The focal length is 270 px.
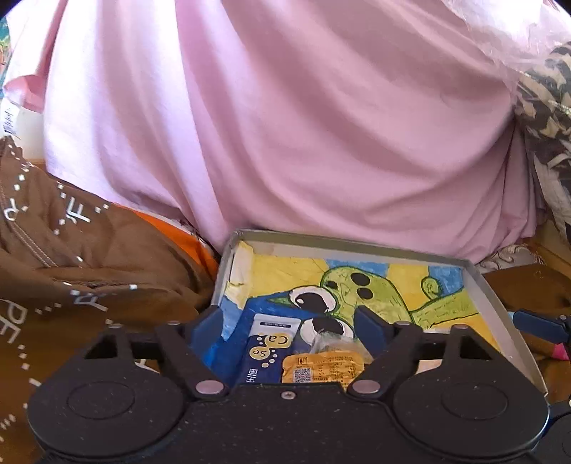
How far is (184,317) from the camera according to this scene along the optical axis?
0.599 ft

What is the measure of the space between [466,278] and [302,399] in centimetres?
39.3

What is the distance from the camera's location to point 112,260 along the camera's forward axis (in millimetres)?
165

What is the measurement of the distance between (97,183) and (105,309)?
0.191 metres

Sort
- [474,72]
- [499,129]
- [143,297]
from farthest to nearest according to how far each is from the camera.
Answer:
[499,129]
[474,72]
[143,297]

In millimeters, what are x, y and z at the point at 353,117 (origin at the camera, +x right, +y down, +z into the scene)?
(79, -155, 291)

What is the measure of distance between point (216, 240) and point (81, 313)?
17.6 cm

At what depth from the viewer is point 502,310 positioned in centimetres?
26.4

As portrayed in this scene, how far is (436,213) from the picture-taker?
0.354m

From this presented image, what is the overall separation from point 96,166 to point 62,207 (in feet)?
0.381

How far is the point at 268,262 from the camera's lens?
1.057 feet

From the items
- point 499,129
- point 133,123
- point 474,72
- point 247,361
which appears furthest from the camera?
point 499,129

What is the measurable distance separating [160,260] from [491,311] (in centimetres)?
39.9

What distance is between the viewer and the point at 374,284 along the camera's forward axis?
0.320 meters

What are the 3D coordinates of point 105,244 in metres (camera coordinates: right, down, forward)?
(-0.140, -0.001, 0.170)

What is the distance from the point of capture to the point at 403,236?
0.352 metres

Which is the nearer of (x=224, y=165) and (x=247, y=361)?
(x=247, y=361)

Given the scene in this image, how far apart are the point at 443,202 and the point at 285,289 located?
0.270 m

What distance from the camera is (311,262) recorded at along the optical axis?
13.10 inches

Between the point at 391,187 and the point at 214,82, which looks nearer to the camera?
the point at 214,82

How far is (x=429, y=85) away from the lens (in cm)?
31.3

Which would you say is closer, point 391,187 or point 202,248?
point 202,248

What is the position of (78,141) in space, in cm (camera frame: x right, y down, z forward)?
(-24.6, -12.3, 22.3)
